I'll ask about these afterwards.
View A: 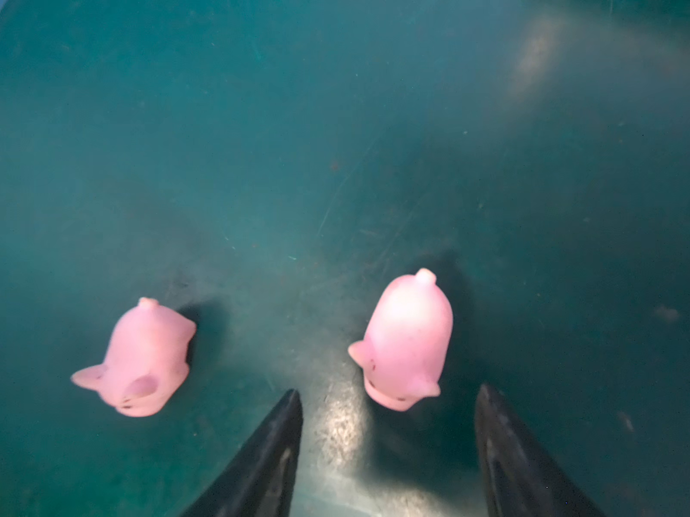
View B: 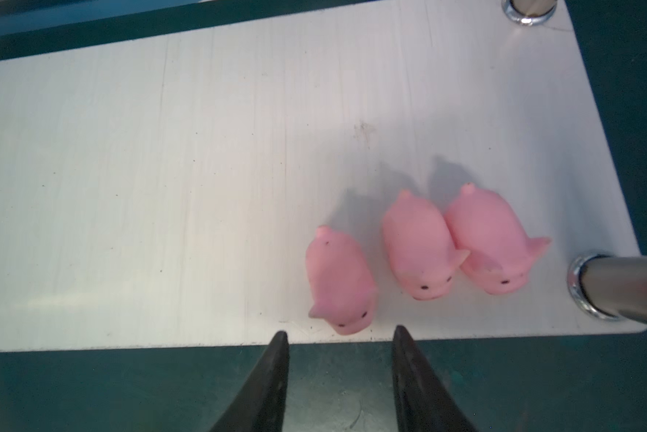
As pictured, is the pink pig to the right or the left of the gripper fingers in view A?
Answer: Left.
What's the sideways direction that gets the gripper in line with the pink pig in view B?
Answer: Right.
